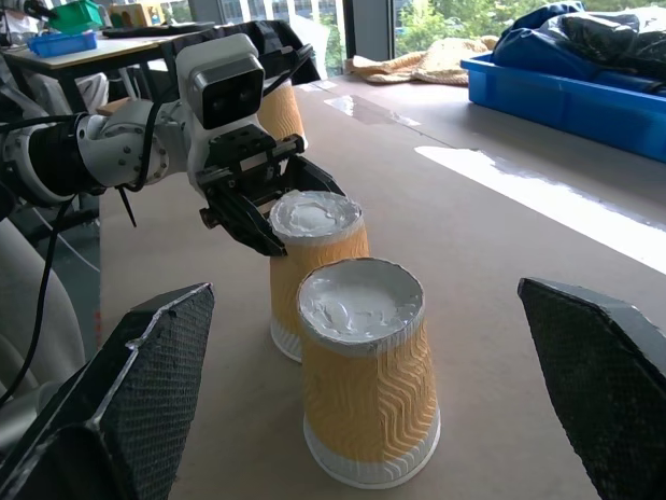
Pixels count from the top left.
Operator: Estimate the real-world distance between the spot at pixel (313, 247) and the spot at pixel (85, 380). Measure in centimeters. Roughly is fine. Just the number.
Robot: 16
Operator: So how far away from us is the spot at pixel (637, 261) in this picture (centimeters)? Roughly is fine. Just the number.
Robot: 29
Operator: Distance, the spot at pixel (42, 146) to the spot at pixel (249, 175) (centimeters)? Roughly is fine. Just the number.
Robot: 18
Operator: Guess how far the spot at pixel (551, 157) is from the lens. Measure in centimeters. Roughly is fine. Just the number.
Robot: 44
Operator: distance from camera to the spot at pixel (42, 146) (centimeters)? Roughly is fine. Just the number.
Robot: 32
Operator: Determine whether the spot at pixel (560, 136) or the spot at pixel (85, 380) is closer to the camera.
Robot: spot at pixel (85, 380)
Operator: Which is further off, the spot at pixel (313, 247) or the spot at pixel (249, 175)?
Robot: spot at pixel (249, 175)
